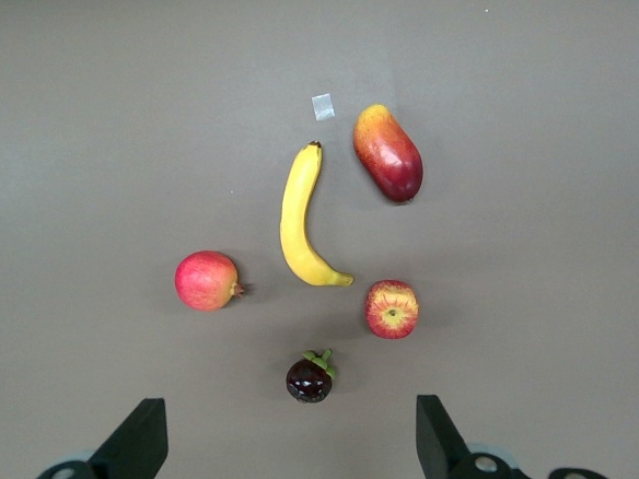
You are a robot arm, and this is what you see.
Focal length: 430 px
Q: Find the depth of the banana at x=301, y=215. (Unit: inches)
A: 20.9 inches
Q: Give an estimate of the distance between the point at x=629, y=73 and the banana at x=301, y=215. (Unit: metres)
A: 0.435 metres
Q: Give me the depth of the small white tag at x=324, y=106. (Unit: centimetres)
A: 54.0 centimetres
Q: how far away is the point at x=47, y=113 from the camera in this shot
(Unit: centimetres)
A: 56.2 centimetres
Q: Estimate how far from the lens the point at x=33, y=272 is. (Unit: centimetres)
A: 59.7 centimetres
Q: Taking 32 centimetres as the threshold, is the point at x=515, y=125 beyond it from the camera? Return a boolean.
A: true
